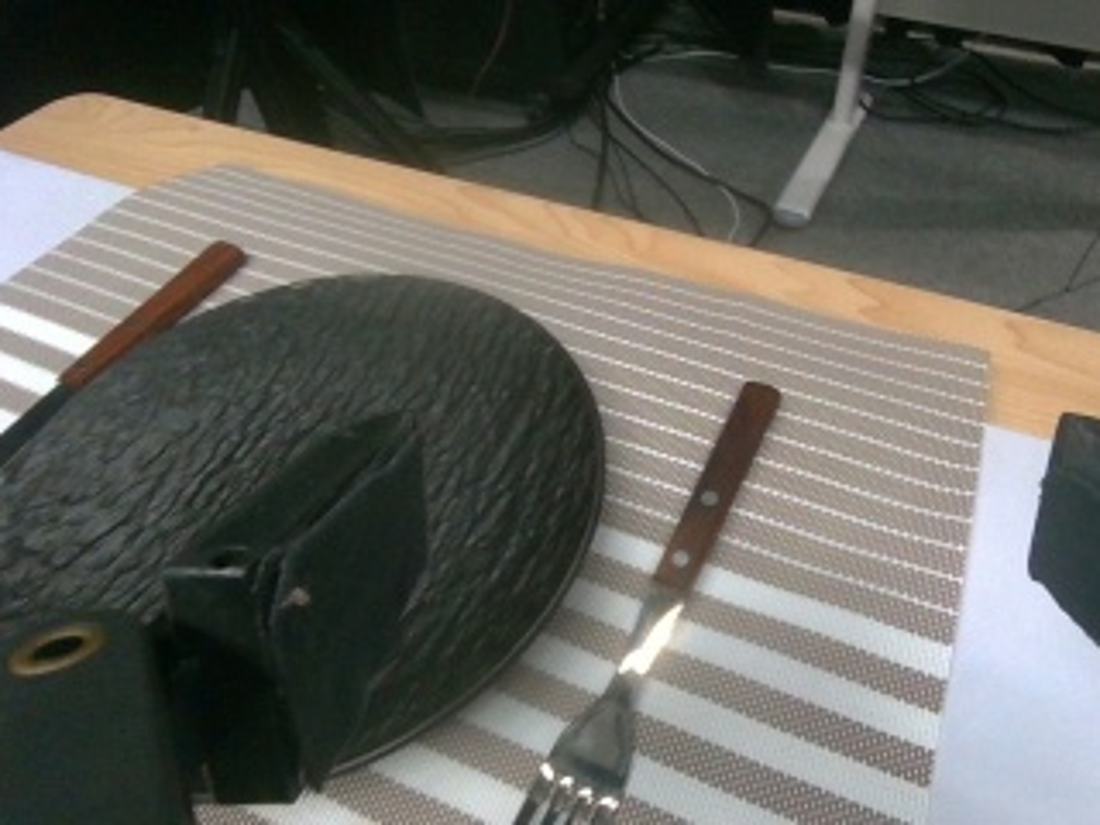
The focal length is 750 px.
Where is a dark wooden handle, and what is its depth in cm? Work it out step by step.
Location: (218, 262)
Opposite edges: (72, 387), (234, 248)
Span in pixels = sqrt((234 - 72)**2 + (387 - 248)**2) = 213 px
True span ~ 9.4 cm
Depth = focal length * true span / span in pixels = 750 * 9.4 / 213 = 33.1 cm
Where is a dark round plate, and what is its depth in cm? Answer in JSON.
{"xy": [335, 352], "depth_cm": 30.7}
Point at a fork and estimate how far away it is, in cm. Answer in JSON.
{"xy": [579, 788], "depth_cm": 21.5}
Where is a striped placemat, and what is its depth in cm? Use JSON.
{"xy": [795, 689], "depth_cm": 23.4}
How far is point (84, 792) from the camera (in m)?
0.045
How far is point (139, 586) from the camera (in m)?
0.245
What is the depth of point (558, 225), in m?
0.421
